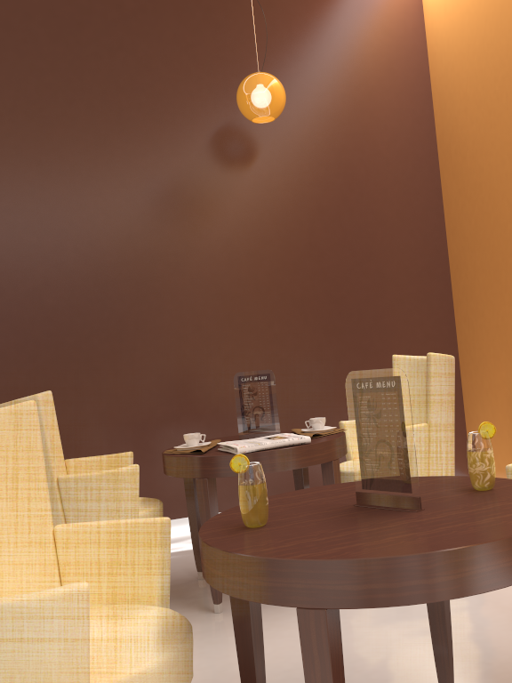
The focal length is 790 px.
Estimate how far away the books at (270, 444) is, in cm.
350.5
